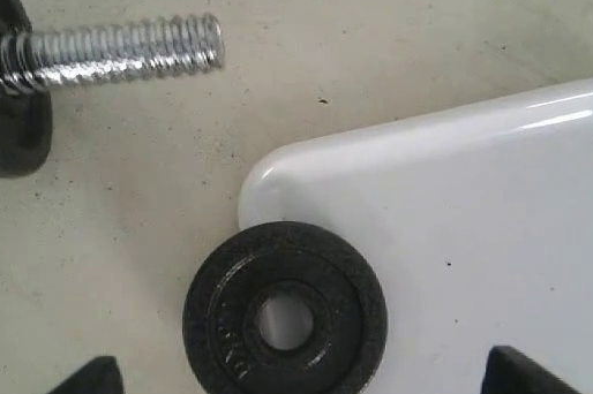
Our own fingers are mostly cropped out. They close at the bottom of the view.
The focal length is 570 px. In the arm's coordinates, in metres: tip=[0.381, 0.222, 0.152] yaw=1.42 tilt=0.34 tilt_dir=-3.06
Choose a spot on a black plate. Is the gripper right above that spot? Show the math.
Black plate: at (284, 324)
Spot straight below the gripper: (319, 304)
Offset right in the picture ≈ -0.017 m
Offset up in the picture ≈ -0.011 m
Picture right, in the arm's axes = (cos(yaw), sin(yaw)) = (cos(1.42), sin(1.42)) = (0.150, 0.989)
Picture up, in the arm's axes = (-sin(yaw), cos(yaw)) = (-0.989, 0.150)
Move = offset right · picture right + offset up · picture up = -0.017 · (0.150, 0.989) + (-0.011) · (-0.989, 0.150) = (0.008, -0.018) m
New position = tip + move = (0.381, 0.222) + (0.008, -0.018) = (0.389, 0.204) m
Distance to move = √(0.008² + (-0.018)²) = 0.01970 m
Lined up (within 0.02 m)? 0.01970 < 0.02, so yes
